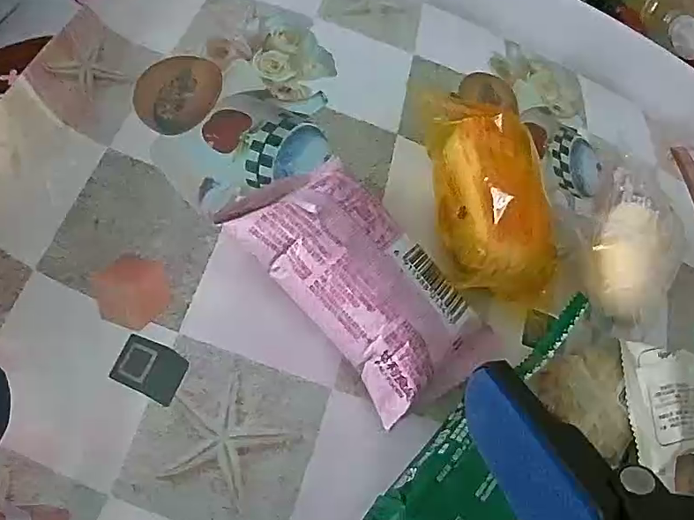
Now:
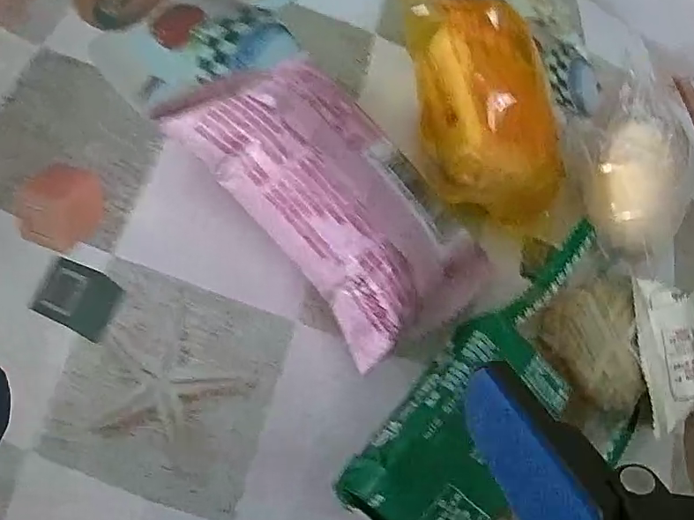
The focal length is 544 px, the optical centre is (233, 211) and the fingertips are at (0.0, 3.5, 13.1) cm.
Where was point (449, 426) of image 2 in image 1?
[457, 470]
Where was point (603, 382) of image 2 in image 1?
[594, 433]
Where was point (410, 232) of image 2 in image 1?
[426, 315]
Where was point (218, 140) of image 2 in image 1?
[268, 240]
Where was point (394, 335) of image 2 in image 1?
[413, 398]
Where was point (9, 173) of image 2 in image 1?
[86, 261]
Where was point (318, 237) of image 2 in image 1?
[351, 321]
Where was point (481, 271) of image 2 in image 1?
[487, 343]
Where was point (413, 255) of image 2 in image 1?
[428, 334]
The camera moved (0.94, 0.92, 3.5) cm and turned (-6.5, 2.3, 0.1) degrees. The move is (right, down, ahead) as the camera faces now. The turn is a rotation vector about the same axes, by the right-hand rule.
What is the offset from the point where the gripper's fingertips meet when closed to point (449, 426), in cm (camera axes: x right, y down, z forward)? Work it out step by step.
In image 1: (457, 470)
Lens distortion: too large to triangulate
Estimated depth ≈ 13.3 cm
Right of the camera ≈ 5.9 cm
Down from the camera ≈ 5.9 cm
Offset = (right, down, depth) − fingertips = (5.9, 5.9, 13.3) − (0.0, 3.5, 13.1) = (5.9, 2.4, 0.2) cm
Between the fingers? no
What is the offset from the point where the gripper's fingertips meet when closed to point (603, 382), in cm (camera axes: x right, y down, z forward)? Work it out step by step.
In image 1: (594, 433)
Lens distortion: too large to triangulate
Estimated depth ≈ 15.1 cm
Right of the camera ≈ 12.9 cm
Down from the camera ≈ 6.0 cm
Offset = (right, down, depth) − fingertips = (12.9, 6.0, 15.1) − (0.0, 3.5, 13.1) = (12.9, 2.5, 2.0) cm
Between the fingers? no
